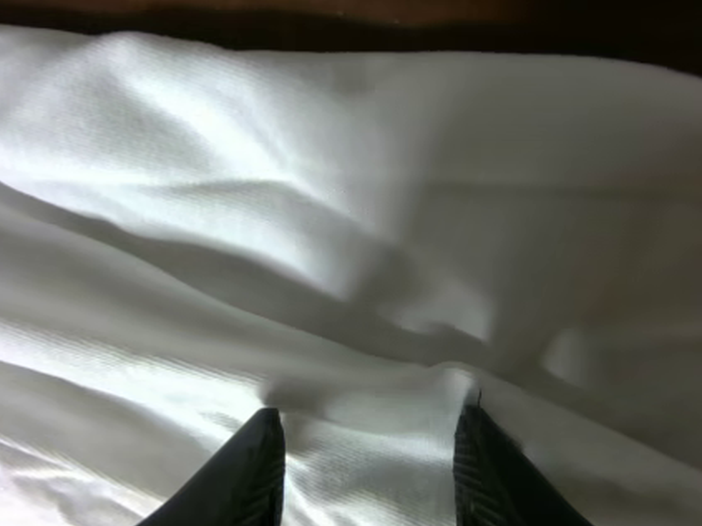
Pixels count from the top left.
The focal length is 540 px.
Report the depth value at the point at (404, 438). 10.1 cm.
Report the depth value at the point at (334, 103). 8.3 cm.
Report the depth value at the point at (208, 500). 6.3 cm.
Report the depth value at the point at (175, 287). 10.9 cm.
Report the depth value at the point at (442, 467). 10.1 cm.
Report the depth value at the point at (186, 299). 10.8 cm.
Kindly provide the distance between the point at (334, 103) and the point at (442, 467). 6.8 cm.
